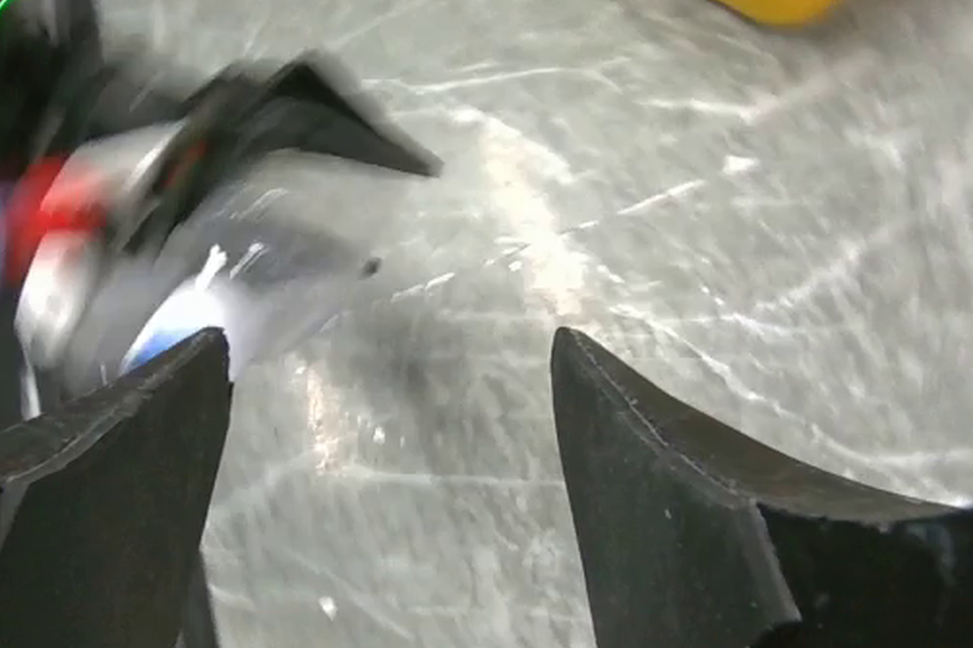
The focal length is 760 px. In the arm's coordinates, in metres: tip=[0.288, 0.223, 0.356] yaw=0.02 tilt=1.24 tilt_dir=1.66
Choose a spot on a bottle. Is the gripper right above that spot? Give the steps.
Bottle: at (246, 279)
Going straight down, the gripper lands at: (516, 479)
Error right in the image: about -0.064 m
Error up in the image: about 0.042 m
Image right, in the arm's axes = (cos(yaw), sin(yaw)) = (cos(0.02), sin(0.02)) = (1.000, 0.020)
Image up, in the arm's axes = (-sin(yaw), cos(yaw)) = (-0.020, 1.000)
Move = error right * image right + error up * image up = -0.064 * (1.000, 0.020) + 0.042 * (-0.020, 1.000) = (-0.065, 0.041) m
Target = tip + move = (0.288, 0.223) + (-0.065, 0.041) = (0.223, 0.264) m
Length of the move = sqrt((-0.065)^2 + 0.041^2) = 0.077 m
Lined up (within 0.02 m)? 0.077 >= 0.02, so no
